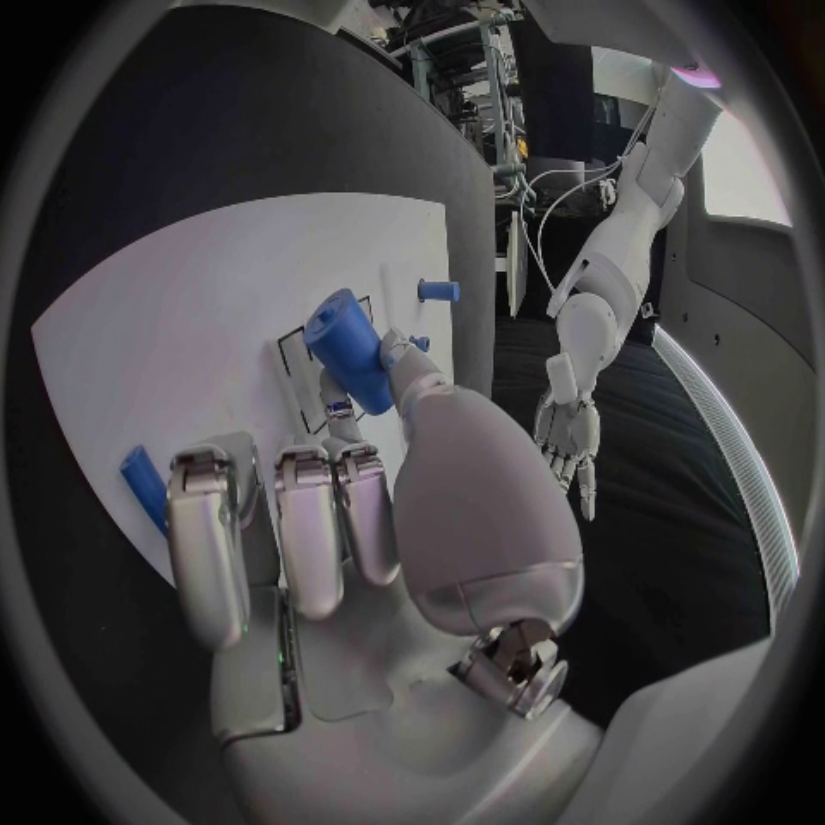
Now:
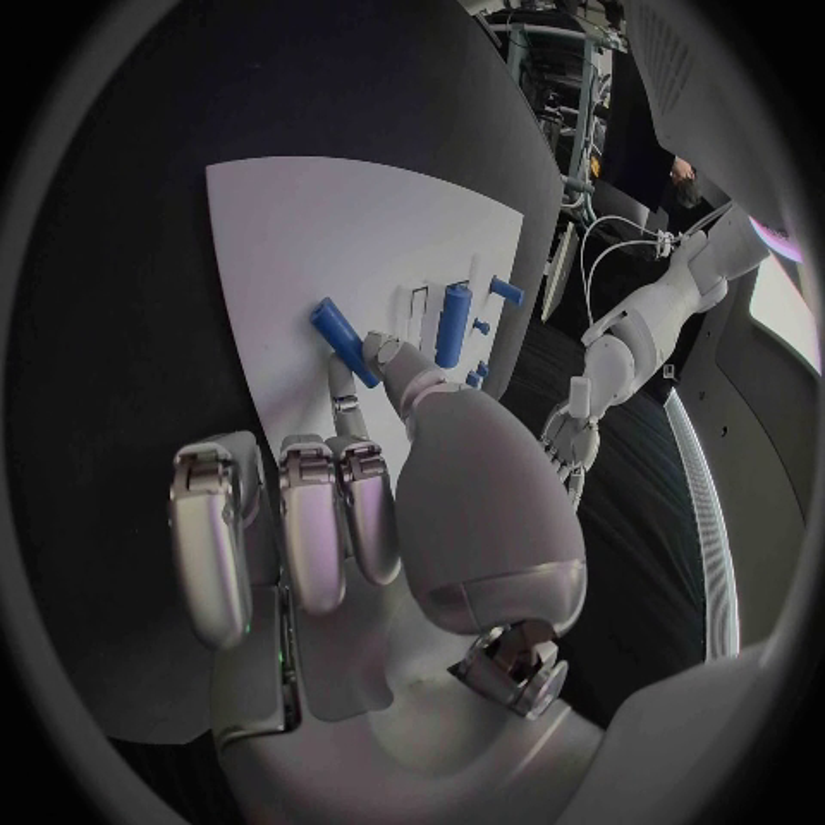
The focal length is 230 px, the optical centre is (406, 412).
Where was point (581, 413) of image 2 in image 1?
[569, 395]
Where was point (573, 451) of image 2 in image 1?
[572, 441]
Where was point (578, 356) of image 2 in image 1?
[554, 334]
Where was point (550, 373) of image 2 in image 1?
[533, 364]
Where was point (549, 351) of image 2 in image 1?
[526, 343]
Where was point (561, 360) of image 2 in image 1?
[540, 347]
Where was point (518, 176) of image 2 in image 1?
[424, 166]
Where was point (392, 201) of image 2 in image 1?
[232, 242]
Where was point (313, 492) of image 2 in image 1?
moved
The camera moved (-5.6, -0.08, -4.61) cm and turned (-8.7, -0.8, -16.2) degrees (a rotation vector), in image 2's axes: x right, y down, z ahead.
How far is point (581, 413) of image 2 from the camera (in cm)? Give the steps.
In image 1: (569, 395)
Lens distortion: too large to triangulate
Estimated depth ≈ 28.4 cm
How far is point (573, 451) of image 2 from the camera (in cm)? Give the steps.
In image 1: (572, 441)
Lens distortion: too large to triangulate
Estimated depth ≈ 32.4 cm
